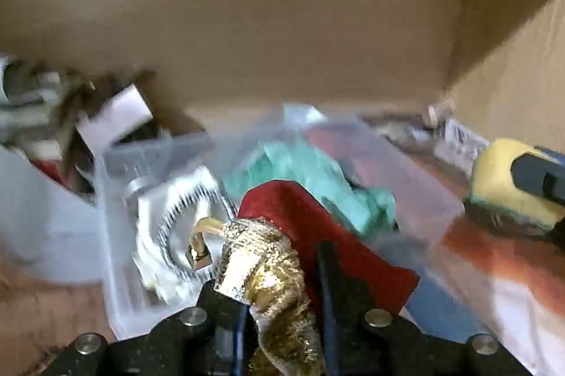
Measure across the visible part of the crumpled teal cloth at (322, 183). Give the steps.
True size ≈ 11.2 cm
Edge pixels: (242, 160), (395, 204)
Size in the image = √((395 - 242)² + (204 - 160)²) = 159 px
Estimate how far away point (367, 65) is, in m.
0.448
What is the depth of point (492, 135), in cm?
42.9
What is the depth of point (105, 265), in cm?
16.7
